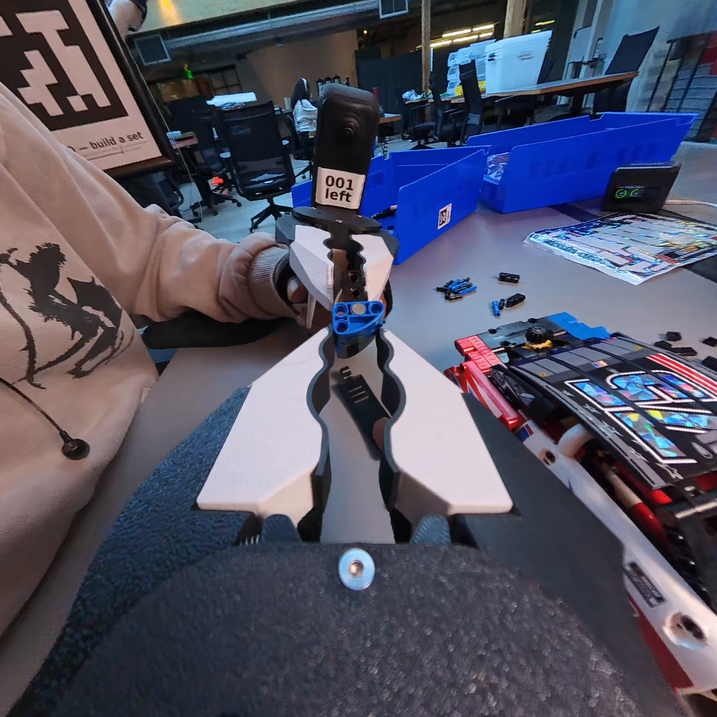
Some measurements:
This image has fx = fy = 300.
[request] If I'm looking through this camera, how far away is the spot at (379,443) (cm)? A rough figure will do. Return JSON.
[reply] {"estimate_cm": 21}
[request] From where the camera stands, is the spot at (157,194) or the glossy model car at pixel (605,411) closer? Return JSON.
[reply] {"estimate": "glossy model car at pixel (605,411)"}
[request] The spot at (689,605): how much farther than the spot at (429,670) (cm)? A rough figure will do. Return JSON.
[reply] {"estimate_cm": 6}
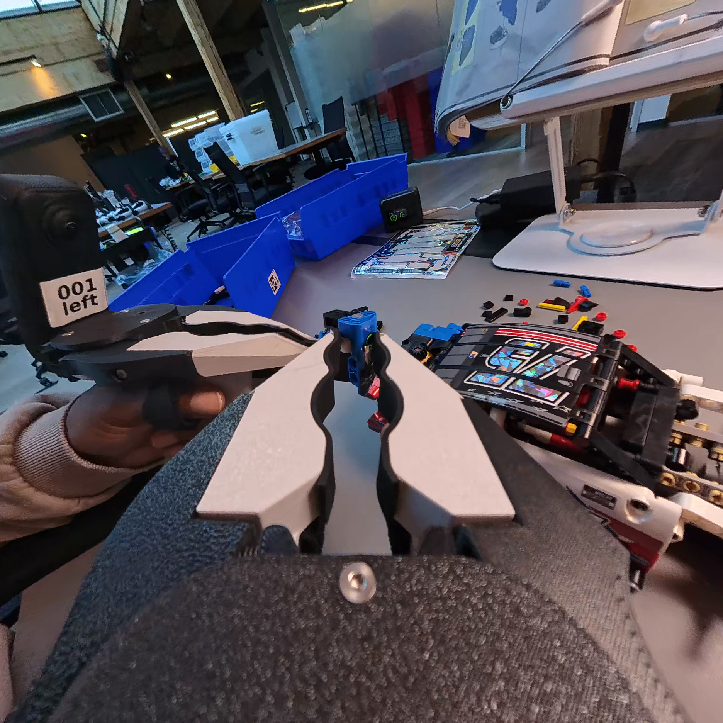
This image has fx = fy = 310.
[request] If I'm looking through this camera, how far away is the blue sub-assembly at pixel (360,334) (cm)? A rough figure will do. Return JSON.
[reply] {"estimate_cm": 14}
[request] From where the camera stands, is the timber beam at pixel (207,53) or the lego car at pixel (542,378) closer? Return JSON.
[reply] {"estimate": "lego car"}
